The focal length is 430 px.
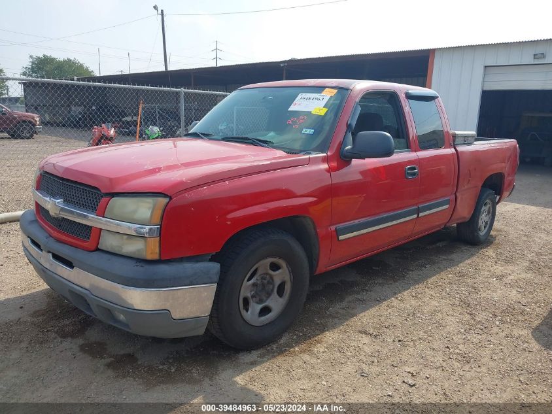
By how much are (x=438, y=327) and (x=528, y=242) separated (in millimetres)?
3192

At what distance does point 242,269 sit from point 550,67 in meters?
12.6

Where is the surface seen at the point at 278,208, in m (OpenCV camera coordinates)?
(0.01, 0.01, 2.81)

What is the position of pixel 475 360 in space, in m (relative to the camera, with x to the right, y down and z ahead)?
(1.36, 1.05, 2.94)

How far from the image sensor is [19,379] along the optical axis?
2.61 meters

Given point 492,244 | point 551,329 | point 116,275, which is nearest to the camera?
point 116,275

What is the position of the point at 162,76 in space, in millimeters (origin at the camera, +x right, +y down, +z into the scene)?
(-7438, -8574, 28131)

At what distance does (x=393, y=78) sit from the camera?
23.1m

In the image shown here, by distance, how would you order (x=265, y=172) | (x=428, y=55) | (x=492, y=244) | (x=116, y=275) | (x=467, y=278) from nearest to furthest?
(x=116, y=275) → (x=265, y=172) → (x=467, y=278) → (x=492, y=244) → (x=428, y=55)

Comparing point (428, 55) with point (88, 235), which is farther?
point (428, 55)

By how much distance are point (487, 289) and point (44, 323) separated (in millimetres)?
3906

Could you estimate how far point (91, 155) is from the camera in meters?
3.01

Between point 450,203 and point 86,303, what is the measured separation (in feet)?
12.0

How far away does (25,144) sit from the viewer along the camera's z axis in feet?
49.9

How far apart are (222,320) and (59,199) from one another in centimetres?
132

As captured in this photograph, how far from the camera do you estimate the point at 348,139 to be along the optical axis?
338 cm

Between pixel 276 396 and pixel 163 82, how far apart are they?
32002 millimetres

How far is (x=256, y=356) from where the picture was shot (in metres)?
2.90

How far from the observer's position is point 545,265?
15.9 ft

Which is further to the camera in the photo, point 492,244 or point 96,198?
point 492,244

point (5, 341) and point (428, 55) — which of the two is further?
point (428, 55)

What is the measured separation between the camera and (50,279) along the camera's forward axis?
2.83 meters

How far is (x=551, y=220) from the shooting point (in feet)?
23.4
